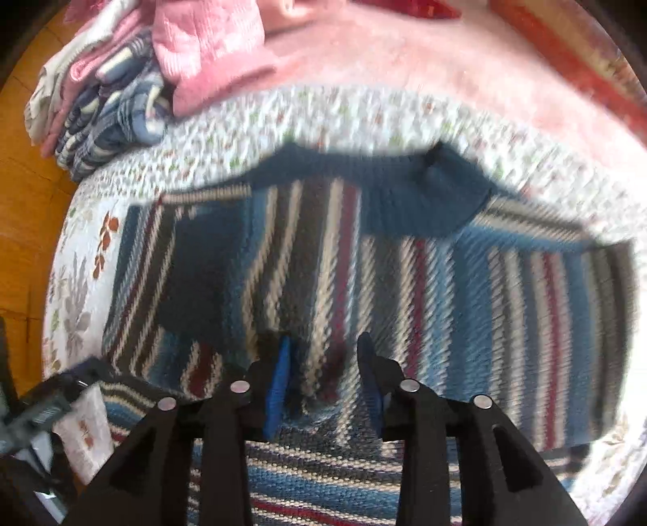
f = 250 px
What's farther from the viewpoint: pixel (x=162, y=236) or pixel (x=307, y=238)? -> Pixel (x=162, y=236).
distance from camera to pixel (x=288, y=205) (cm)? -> 18.2 centimetres.
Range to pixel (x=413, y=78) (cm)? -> 21.3 centimetres.
